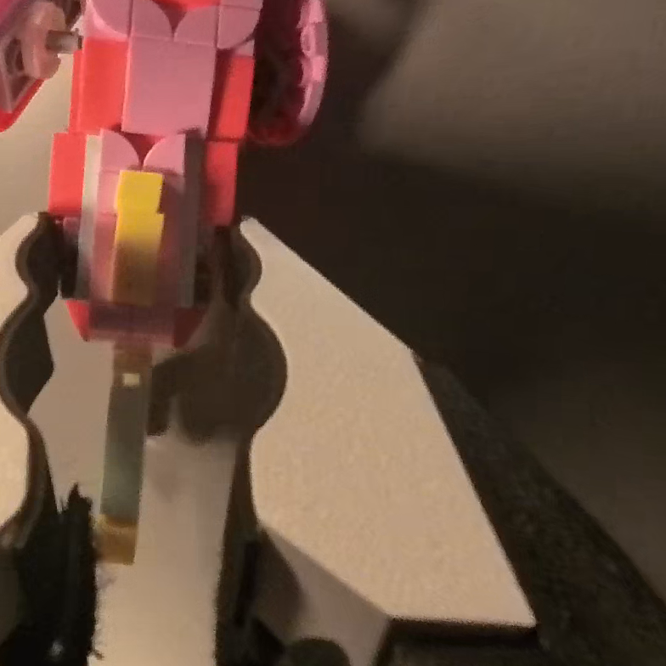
1. the depth at the point at (x=556, y=79)?
(A) 168 mm
(B) 91 mm
A
2. how far between the point at (x=269, y=306) and the point at (x=557, y=394)
(A) 39 mm
(B) 77 mm
(C) 153 mm
(D) 303 mm
B
3. Identify whichever of the point at (x=510, y=269) and the point at (x=92, y=331) lies farther from the camera.
(A) the point at (x=510, y=269)
(B) the point at (x=92, y=331)
A
4. Is the point at (x=544, y=555) farther from the camera than the point at (x=431, y=5)?
(A) Yes
(B) No
B
5. what depth is the point at (x=557, y=394) at
(A) 160 mm
(B) 40 mm
(C) 80 mm
A
6. Tell me how far into the scene the point at (x=269, y=306) sits, measured from the camera.
(A) 203 mm
(B) 56 mm
(C) 107 mm
(D) 386 mm
C
